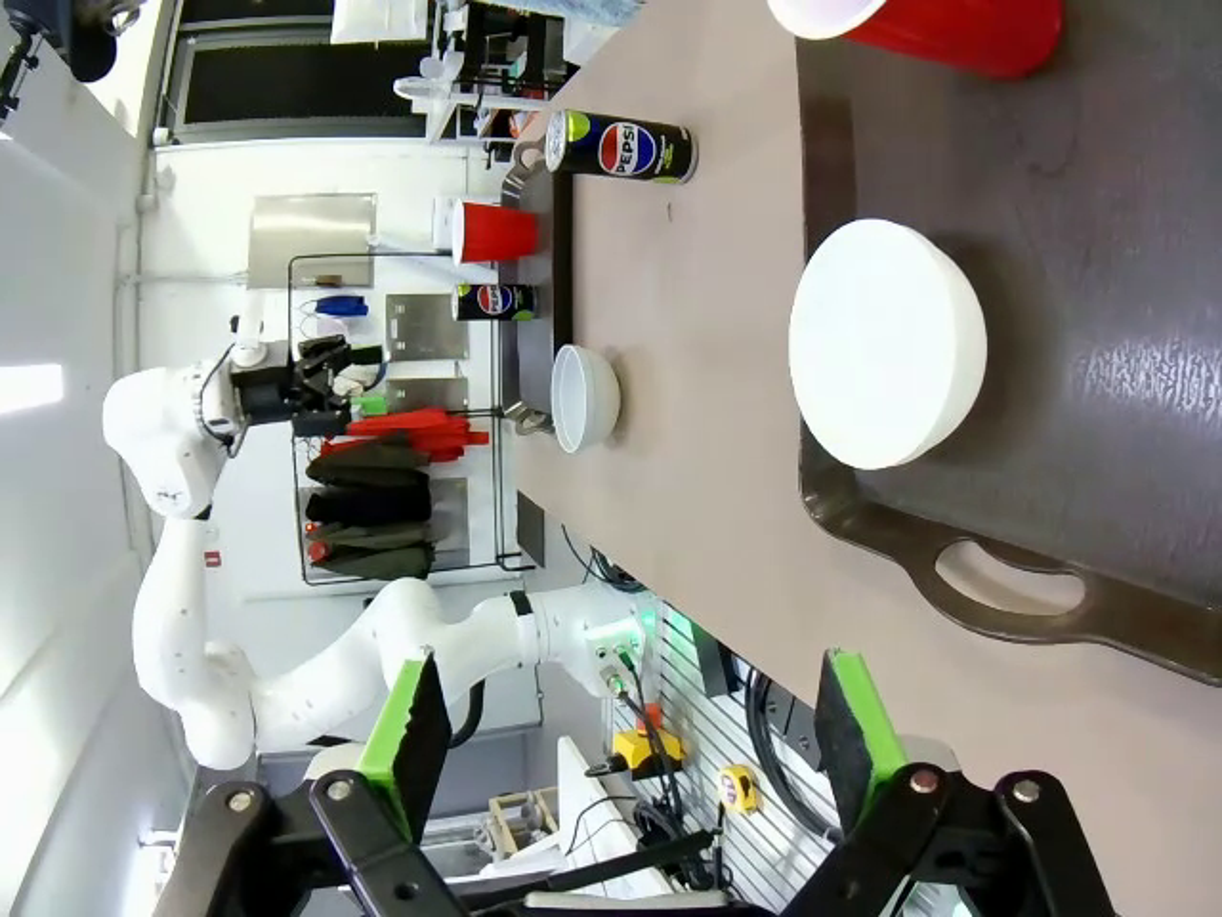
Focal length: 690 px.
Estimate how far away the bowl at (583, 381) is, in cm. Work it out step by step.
True size ≈ 9.9 cm
Edges: (585, 348), (585, 447)
Size in the image = 447 - 348 = 99 px
Depth = focal length × true size / size in the image = 690 × 9.9 / 99 = 69.0 cm
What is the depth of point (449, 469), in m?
4.343
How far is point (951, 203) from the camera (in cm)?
29.4
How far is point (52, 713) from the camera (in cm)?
207.9
